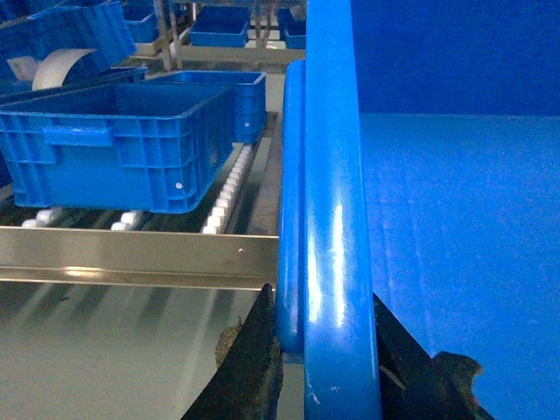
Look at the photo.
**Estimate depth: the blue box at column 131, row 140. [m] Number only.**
0.55

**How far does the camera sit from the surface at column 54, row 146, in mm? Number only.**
557

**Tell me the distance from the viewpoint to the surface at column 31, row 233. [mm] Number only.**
522

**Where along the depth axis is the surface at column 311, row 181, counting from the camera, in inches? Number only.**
4

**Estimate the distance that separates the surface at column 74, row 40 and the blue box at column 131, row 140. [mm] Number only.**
638

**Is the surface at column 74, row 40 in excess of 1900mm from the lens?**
nope

